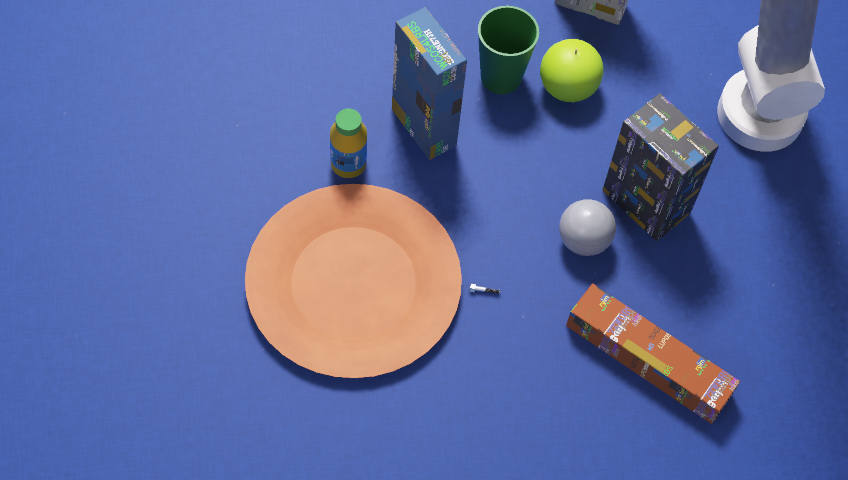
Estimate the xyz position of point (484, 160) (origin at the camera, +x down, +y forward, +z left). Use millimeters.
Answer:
(-98, 1804, -74)

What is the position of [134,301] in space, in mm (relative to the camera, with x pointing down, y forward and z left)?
(71, 1694, 334)

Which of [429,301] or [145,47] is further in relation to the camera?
[145,47]

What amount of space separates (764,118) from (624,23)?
9.18 inches

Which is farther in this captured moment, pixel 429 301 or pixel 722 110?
pixel 722 110

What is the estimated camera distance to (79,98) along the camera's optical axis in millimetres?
1820

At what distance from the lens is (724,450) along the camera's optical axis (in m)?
1.641

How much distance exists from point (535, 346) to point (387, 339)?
17.1cm

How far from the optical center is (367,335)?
5.521 ft

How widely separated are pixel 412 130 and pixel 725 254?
0.407m

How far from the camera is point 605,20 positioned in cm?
191.0

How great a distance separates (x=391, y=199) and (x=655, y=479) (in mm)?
451

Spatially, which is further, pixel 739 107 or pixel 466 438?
pixel 739 107

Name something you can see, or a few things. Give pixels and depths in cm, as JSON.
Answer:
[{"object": "cup", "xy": [507, 39], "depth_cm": 183.7}, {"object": "plate", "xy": [353, 280], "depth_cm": 171.5}]

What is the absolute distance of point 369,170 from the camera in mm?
1790

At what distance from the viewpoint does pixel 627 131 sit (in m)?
1.658

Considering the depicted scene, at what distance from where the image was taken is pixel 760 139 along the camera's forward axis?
1.800 m

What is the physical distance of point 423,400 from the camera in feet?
5.423
